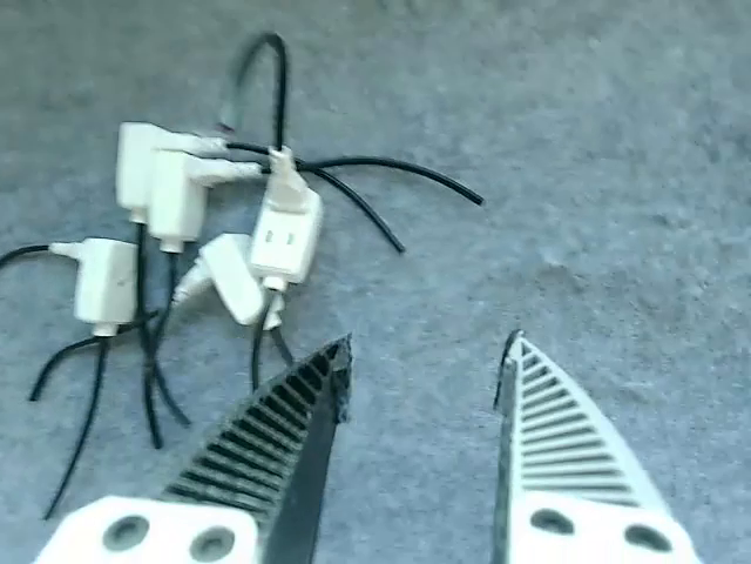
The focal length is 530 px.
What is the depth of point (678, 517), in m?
0.26
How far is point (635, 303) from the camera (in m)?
0.27
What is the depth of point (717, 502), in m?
0.26
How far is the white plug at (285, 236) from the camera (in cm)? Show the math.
Real size ≈ 5.6 cm
Edges: (278, 277), (298, 172)
Apparent size = sqrt((298 - 278)^2 + (277 - 172)^2) = 107 px
Distance = focal length * real size / apparent size = 530 * 5.6 / 107 = 27.7 cm
